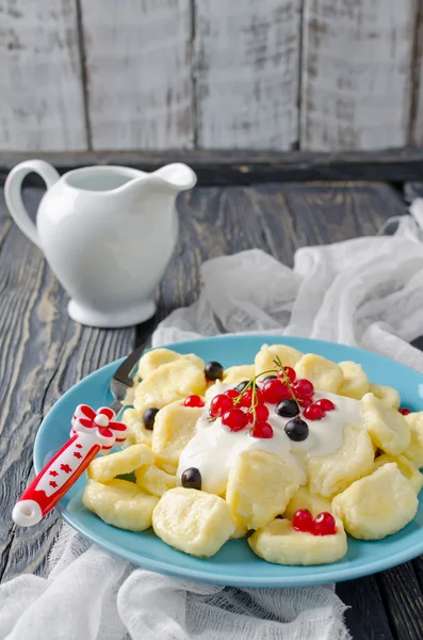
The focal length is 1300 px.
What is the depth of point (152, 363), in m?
0.79
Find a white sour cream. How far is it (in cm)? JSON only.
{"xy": [229, 443], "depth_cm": 67.8}
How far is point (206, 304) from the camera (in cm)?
95.9
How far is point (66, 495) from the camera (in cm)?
67.3
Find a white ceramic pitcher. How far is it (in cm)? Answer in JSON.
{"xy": [104, 235], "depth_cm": 90.9}
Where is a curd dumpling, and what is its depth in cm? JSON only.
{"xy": [297, 544], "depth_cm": 62.6}
